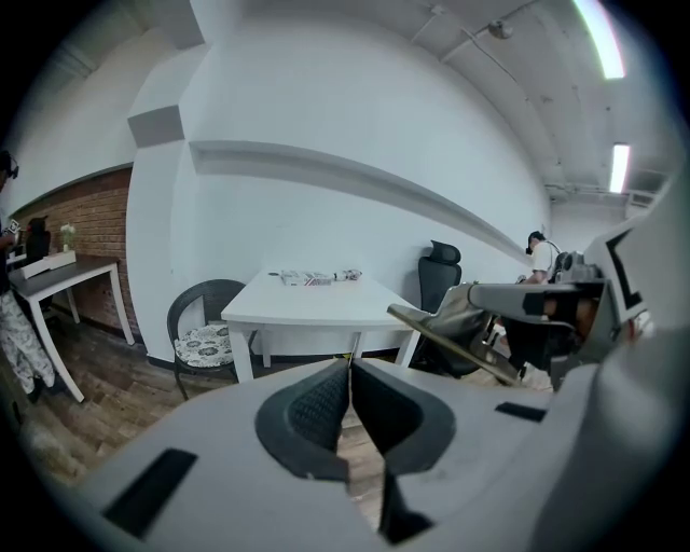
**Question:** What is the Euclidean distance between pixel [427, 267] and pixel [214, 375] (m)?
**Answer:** 1.770

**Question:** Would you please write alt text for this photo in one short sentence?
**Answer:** A fisheye view past a gripper's dark jaws shows a white-walled room with tables, chairs and people at either side.

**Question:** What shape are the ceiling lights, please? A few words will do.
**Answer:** Long and narrow, like bars

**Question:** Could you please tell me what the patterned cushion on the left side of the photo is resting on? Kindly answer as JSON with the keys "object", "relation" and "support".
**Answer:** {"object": "patterned cushion", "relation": "on", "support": "dark chair"}

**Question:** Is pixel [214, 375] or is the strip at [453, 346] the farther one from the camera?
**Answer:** pixel [214, 375]

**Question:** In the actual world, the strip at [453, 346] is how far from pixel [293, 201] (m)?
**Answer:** 1.056

